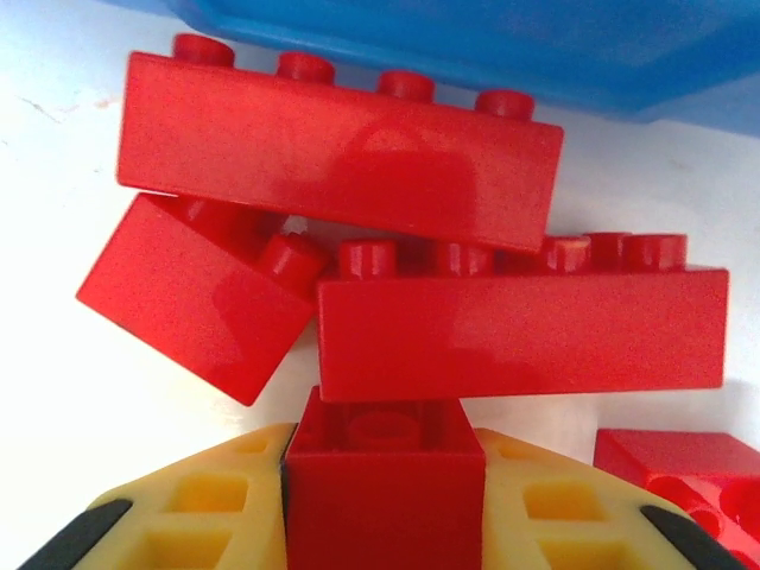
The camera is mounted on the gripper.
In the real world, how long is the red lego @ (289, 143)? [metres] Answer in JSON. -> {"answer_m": 0.064}
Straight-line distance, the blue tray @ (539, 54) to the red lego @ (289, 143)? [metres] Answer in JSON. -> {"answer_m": 0.038}
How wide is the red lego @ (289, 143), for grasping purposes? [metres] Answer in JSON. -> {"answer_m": 0.019}
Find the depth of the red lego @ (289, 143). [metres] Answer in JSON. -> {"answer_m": 0.067}
